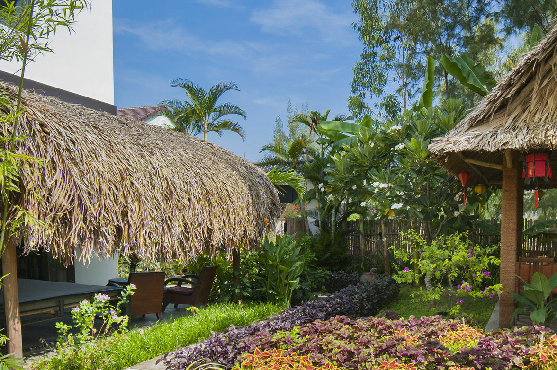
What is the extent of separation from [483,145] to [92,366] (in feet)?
16.7

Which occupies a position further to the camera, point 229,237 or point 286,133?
point 286,133

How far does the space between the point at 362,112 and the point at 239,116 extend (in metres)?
5.70

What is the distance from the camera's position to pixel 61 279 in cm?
1094

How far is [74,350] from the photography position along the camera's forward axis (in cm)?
564

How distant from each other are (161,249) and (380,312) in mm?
3739

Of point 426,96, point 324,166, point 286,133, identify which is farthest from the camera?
point 286,133

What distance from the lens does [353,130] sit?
1200 centimetres

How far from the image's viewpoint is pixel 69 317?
787 centimetres

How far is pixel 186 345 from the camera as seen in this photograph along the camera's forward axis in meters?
6.68

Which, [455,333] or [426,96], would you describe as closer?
[455,333]

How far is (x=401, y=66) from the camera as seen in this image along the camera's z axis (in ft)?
66.1

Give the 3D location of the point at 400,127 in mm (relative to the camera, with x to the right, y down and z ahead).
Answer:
(2909, -1364, 11017)

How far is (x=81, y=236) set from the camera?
6.21 meters

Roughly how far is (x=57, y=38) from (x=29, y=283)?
168 inches

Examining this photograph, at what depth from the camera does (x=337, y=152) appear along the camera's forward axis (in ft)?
42.7

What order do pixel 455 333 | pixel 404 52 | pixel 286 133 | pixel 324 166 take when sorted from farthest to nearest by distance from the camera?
pixel 286 133, pixel 404 52, pixel 324 166, pixel 455 333

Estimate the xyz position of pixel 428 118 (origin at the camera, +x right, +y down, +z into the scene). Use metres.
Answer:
(3.21, -1.41, 9.79)

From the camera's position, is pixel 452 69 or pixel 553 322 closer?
pixel 553 322

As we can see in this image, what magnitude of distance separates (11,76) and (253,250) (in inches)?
193

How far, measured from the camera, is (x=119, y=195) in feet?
22.1

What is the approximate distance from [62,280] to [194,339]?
17.8ft

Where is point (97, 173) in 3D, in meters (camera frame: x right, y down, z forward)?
(-2.22, -0.15, 6.43)
